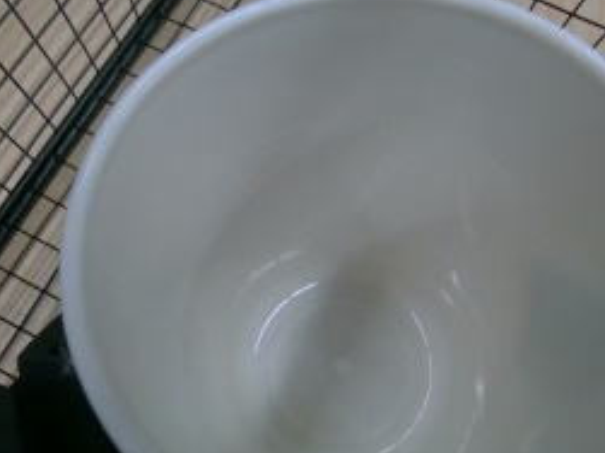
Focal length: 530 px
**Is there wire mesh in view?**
Yes, there is.

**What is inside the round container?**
Nothing; it looks empty.

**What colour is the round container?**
The round container is white.

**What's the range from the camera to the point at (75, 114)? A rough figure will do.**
roughly 18 cm

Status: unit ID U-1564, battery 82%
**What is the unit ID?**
U-1564

